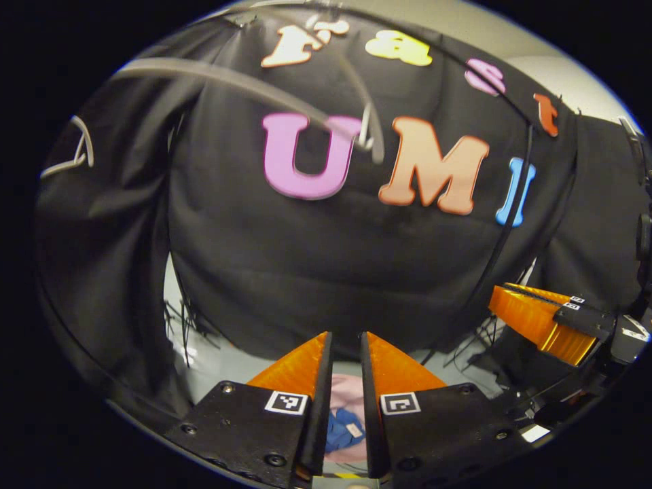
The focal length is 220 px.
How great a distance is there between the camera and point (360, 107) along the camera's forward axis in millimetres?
480

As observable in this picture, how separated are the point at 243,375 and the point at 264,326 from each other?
31.1 centimetres

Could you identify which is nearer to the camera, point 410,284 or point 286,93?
point 286,93

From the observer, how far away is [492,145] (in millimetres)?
448

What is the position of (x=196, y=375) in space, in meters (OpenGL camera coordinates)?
(-0.603, -0.645, -0.666)

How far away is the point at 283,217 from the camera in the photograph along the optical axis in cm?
63.5

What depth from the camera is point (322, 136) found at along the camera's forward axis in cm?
55.3

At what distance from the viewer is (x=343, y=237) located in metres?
0.631

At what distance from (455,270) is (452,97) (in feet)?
2.155

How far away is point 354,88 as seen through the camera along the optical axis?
456mm

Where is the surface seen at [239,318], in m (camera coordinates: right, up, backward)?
(-0.349, -0.326, -0.764)

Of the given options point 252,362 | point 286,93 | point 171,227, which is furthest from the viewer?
point 252,362

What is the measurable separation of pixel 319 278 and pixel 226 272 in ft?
1.070

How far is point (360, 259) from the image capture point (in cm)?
65.1

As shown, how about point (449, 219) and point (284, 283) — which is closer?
point (449, 219)

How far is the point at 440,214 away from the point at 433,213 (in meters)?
0.025

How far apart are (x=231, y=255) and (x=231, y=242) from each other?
4.7cm

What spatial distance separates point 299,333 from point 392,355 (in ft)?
2.436

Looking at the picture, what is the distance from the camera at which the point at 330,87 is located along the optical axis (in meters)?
0.466

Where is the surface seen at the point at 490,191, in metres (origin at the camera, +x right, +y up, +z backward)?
(0.514, 0.197, -0.524)

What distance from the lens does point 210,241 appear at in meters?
0.683

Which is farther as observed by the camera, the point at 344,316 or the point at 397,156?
the point at 344,316

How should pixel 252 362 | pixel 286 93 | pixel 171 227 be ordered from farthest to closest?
pixel 252 362
pixel 171 227
pixel 286 93
